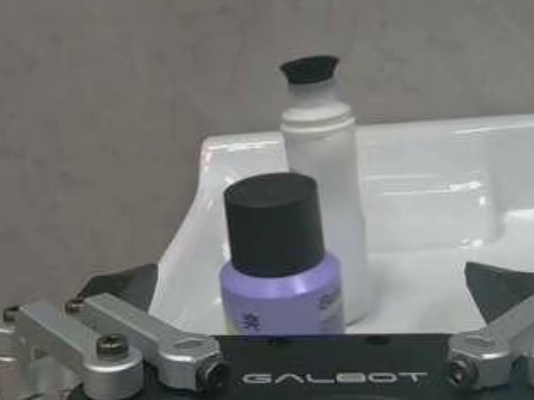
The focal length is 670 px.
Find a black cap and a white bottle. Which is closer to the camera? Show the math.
Black cap: at (272, 211), depth ≈ 23.2 cm
White bottle: at (318, 123), depth ≈ 34.6 cm
Compare the depths: 23.2 < 34.6
Closer: black cap
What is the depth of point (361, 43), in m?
0.506
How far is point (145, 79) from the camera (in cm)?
52.6
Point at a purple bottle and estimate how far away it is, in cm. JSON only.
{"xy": [281, 280], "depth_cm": 23.2}
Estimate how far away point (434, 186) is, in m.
0.482
